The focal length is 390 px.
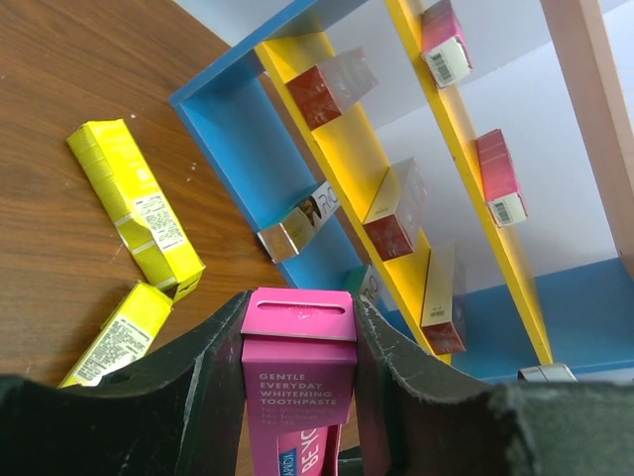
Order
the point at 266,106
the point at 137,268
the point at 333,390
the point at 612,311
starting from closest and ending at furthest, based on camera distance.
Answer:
the point at 333,390 < the point at 137,268 < the point at 612,311 < the point at 266,106

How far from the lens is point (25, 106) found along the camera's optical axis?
315 millimetres

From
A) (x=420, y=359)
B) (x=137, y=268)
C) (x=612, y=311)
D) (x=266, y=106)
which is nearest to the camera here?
(x=420, y=359)

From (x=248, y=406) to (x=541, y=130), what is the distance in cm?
77.9

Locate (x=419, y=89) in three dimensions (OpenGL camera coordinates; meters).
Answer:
(0.206, 0.324, -0.823)

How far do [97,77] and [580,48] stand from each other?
458 mm

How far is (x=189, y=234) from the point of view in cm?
41.9

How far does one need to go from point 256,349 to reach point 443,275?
492 mm

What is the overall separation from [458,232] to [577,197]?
21.0cm

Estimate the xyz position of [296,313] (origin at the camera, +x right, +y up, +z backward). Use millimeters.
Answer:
(-9, -25, -133)

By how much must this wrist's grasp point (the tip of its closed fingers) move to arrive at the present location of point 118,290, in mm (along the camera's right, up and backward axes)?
(-170, -18, -186)

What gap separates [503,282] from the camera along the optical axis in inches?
27.49

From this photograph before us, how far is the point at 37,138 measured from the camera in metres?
0.315

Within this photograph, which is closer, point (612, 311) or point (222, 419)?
point (222, 419)

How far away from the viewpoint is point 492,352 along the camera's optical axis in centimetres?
53.6

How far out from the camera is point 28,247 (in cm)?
28.7

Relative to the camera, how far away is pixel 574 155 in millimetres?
684

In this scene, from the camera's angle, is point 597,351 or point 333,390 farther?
point 597,351

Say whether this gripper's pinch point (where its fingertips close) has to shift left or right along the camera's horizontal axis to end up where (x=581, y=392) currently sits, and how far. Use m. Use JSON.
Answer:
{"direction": "right", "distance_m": 0.031}

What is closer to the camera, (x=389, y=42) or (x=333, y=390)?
(x=333, y=390)

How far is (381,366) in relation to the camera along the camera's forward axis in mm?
87

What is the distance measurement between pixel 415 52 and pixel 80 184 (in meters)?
0.318

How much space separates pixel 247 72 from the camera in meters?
0.518

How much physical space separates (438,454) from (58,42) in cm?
45.7

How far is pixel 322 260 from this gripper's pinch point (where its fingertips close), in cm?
46.2

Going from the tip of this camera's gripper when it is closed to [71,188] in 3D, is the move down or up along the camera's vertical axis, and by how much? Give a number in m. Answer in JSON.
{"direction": "up", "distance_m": 0.069}

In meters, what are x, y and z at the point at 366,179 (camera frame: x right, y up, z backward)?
(0.056, 0.080, -0.506)
